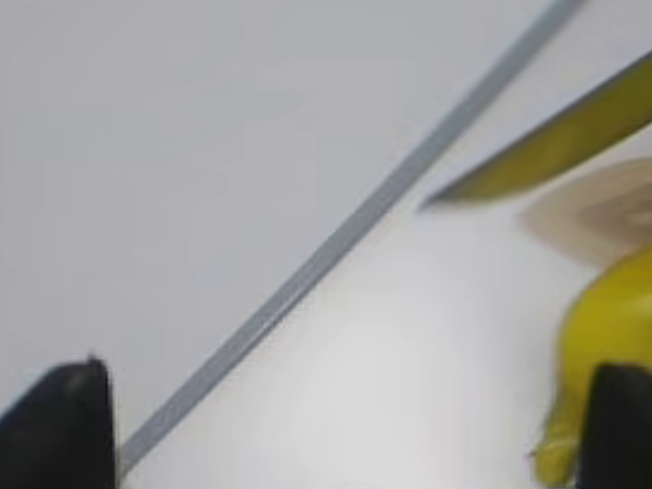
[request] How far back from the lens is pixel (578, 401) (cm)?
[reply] 32.7 centimeters
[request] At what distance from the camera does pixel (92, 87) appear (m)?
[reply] 0.418 meters
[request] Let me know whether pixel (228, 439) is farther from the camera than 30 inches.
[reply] no
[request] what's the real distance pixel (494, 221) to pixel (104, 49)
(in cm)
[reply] 15.5 centimeters
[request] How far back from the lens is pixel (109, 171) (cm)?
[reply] 41.1 centimeters
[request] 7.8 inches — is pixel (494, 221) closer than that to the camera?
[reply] no
